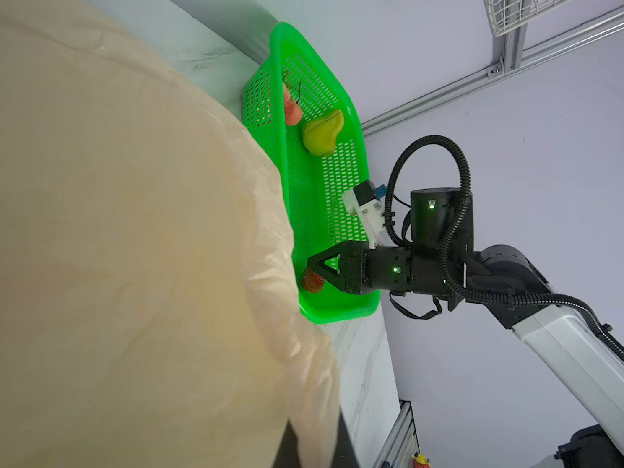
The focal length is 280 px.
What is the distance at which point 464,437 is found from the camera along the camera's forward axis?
0.701 m

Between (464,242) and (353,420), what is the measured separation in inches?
15.24

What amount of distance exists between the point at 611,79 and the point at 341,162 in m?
0.567

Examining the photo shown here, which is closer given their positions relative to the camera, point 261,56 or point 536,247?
point 261,56

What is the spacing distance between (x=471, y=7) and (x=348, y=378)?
0.650m

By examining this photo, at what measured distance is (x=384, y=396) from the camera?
653 millimetres

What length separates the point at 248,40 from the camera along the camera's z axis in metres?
0.454

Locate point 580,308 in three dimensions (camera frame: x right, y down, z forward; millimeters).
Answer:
(286, 74, 294)

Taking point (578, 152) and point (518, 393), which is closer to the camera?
point (578, 152)

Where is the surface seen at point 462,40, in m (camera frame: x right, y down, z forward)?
(0.296, -0.355, 0.549)

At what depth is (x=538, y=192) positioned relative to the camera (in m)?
0.619

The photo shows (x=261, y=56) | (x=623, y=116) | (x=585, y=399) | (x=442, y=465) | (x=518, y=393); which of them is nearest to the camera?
(x=585, y=399)

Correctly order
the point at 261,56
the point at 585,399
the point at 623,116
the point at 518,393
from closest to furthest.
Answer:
1. the point at 585,399
2. the point at 261,56
3. the point at 623,116
4. the point at 518,393

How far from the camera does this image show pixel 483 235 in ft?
2.211

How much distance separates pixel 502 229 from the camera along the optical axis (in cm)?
65.5

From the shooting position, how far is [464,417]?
2.297ft

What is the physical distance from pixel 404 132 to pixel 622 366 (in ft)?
2.057

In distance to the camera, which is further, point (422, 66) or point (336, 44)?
point (422, 66)

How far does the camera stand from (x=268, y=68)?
35.3cm

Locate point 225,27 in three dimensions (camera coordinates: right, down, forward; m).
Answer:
(-0.128, -0.287, 0.425)

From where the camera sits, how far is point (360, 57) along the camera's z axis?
54.5 cm

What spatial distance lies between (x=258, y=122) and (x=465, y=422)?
0.805 meters

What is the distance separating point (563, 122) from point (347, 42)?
495mm
